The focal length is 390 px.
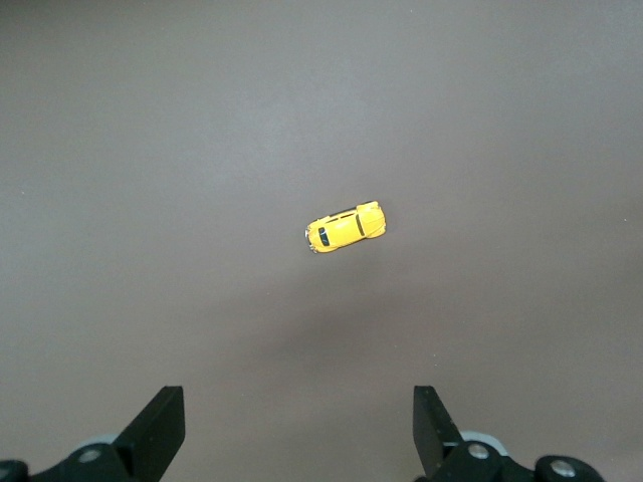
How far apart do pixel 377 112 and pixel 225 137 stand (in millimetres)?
207

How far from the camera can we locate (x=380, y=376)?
0.582m

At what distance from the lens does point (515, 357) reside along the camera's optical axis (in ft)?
1.927

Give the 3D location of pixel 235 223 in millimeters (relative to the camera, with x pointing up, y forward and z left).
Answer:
(30, 540, 123)

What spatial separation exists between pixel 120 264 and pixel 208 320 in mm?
145

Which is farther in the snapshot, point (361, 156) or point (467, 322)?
point (467, 322)

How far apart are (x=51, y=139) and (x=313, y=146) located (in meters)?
0.348

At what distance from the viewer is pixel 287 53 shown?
0.511 meters

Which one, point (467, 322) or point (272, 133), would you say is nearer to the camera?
point (272, 133)

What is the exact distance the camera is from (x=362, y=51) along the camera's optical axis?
51.5 cm

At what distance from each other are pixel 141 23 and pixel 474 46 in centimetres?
44.0

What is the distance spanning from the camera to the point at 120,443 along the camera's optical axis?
0.114 meters

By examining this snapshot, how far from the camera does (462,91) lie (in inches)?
20.80

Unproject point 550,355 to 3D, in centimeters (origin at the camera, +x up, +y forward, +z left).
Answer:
(-16.9, 58.9, -34.4)

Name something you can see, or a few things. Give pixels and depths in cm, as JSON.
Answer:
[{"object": "car", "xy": [345, 229], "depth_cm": 51.5}]

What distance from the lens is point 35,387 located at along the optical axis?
55.9cm

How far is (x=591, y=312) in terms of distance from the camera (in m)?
0.583

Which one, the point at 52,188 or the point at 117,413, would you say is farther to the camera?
the point at 117,413
